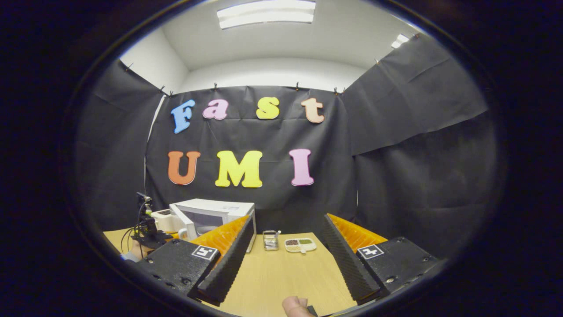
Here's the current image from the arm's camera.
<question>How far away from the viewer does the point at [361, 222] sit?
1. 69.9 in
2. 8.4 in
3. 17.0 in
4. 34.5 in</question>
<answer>4</answer>
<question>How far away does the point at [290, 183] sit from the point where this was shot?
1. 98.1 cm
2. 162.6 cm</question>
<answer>1</answer>
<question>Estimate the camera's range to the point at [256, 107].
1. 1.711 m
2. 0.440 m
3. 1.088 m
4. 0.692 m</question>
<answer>3</answer>
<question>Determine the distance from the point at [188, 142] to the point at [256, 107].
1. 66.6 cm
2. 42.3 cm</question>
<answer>1</answer>
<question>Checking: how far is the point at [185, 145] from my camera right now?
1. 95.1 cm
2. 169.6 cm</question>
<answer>1</answer>
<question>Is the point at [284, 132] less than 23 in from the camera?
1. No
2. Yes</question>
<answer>1</answer>
